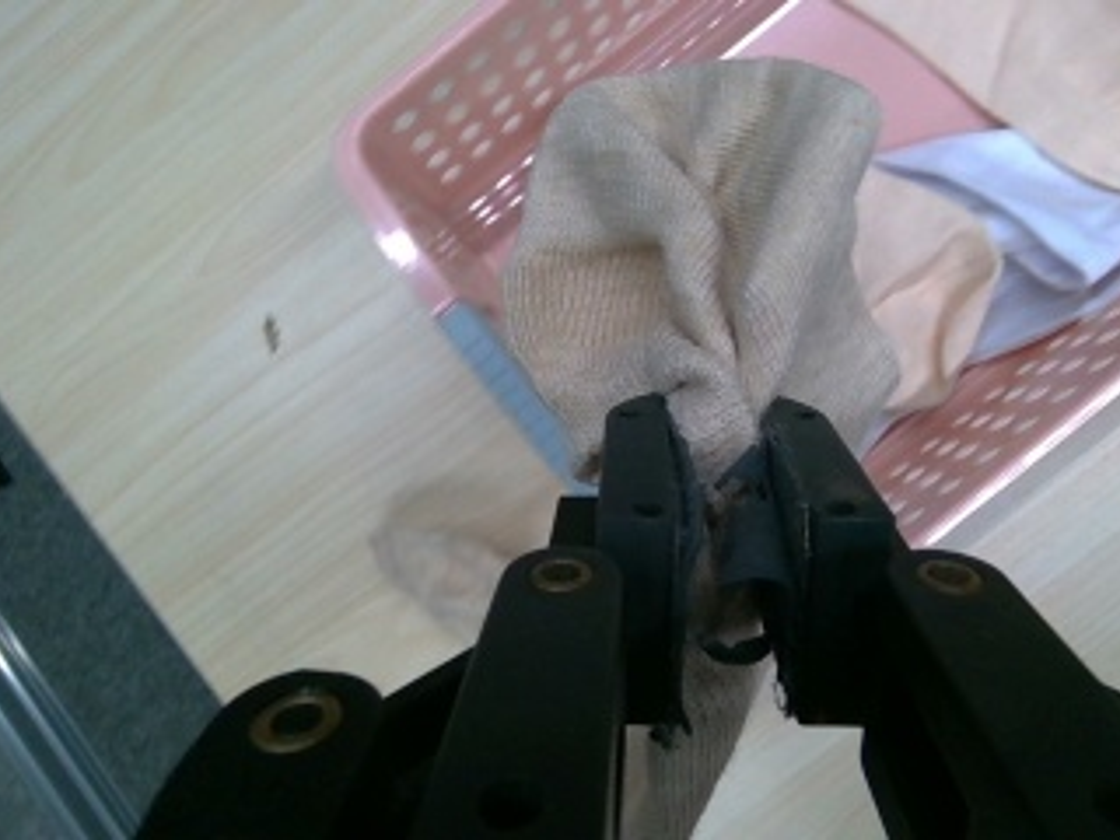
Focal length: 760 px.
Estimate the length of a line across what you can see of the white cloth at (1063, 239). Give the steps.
True size ≈ 7.6 cm
Opposite edges: (1012, 131), (1096, 309)
Apparent size = √((1096 - 1012)² + (309 - 131)²) = 197 px
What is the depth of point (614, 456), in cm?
9.1
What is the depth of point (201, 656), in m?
0.32
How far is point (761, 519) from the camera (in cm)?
9.2
